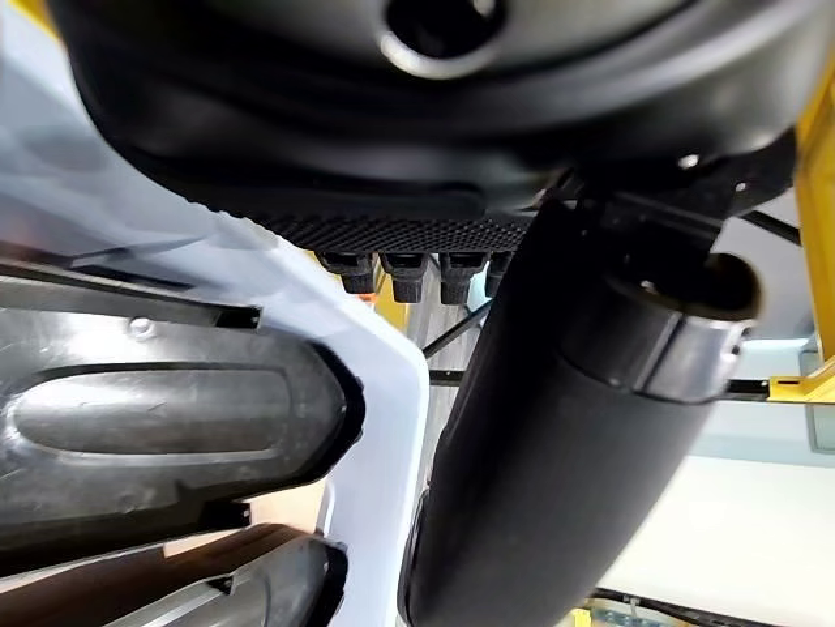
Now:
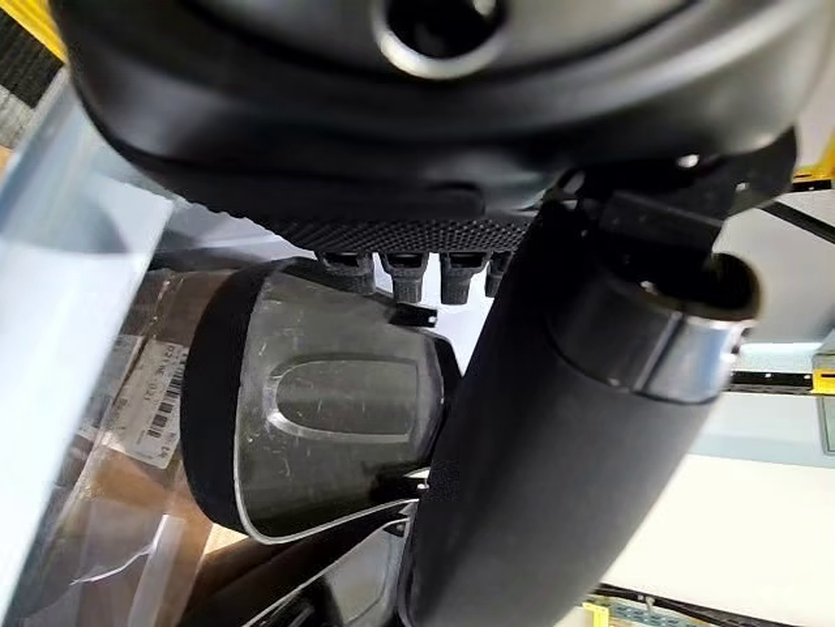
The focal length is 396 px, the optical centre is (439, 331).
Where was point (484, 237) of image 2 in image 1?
on the gripper
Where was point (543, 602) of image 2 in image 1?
on the gripper
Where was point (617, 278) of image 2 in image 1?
on the gripper
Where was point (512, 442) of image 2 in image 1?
on the gripper
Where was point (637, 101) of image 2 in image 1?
on the gripper
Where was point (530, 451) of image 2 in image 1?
on the gripper
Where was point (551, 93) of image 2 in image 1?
on the gripper
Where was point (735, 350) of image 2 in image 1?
on the gripper
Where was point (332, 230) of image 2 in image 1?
on the gripper
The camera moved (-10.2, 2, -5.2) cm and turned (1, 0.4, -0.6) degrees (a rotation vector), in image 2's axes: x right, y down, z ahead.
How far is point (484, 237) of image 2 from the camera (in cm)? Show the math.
Same point in image 1: it moves with the camera, so can't triangulate
Depth ~ 8.3 cm
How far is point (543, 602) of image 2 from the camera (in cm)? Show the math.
Same point in image 1: it moves with the camera, so can't triangulate
Depth ~ 8.2 cm
